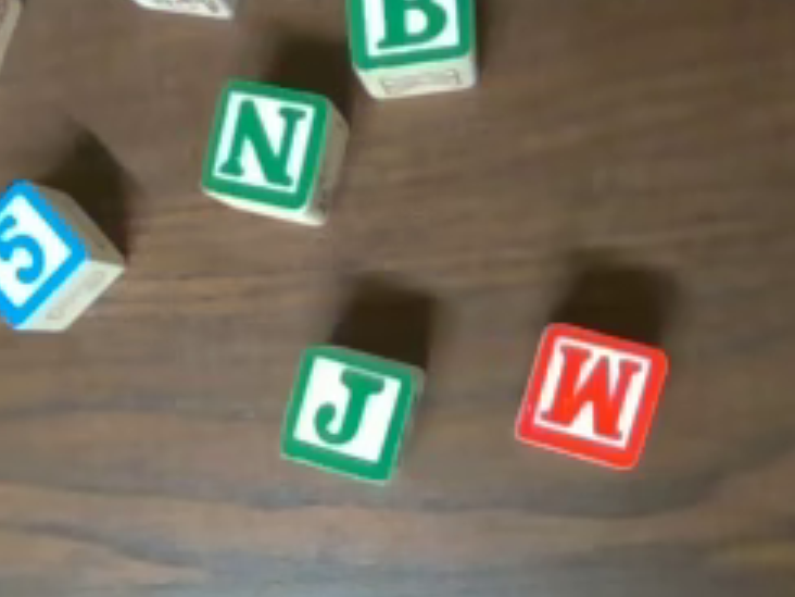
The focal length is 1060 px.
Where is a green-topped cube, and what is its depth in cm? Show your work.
Location: (275, 141)
Edge pixels: (260, 214), (290, 93)
Apparent size = sqrt((290 - 260)**2 + (214 - 93)**2) = 125 px
Actual size ~ 3.1 cm
Depth = focal length * actual size / apparent size = 1060 * 3.1 / 125 = 26.3 cm
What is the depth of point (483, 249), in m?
0.290
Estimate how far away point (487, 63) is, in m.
0.286
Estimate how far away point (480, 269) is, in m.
0.290
